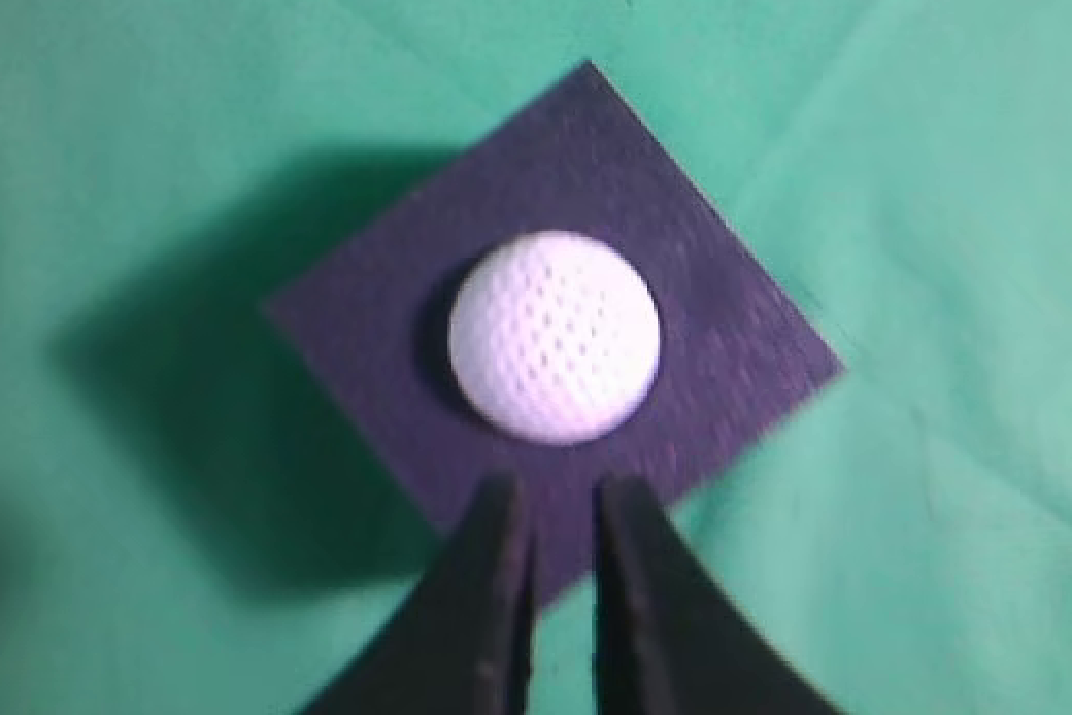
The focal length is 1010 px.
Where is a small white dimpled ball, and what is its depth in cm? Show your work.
Pixel: (555, 336)
Edges: (554, 231), (554, 446)
Size in pixels = 446 - 231 = 215 px
Physical size ≈ 4.0 cm
Distance = focal length × physical size / size in pixels = 1010 × 4.0 / 215 = 18.8 cm
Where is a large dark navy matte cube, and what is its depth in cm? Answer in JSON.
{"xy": [722, 341], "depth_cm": 19.7}
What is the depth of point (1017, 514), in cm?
27.3
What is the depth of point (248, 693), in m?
0.27
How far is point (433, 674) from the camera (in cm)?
7.5
